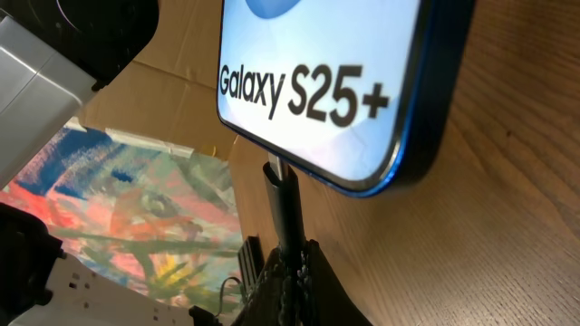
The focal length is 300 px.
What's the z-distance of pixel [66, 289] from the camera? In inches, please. Around 11.4 inches.
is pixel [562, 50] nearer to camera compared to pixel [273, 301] Nope.
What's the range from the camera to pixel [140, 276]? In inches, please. Around 48.7 inches.
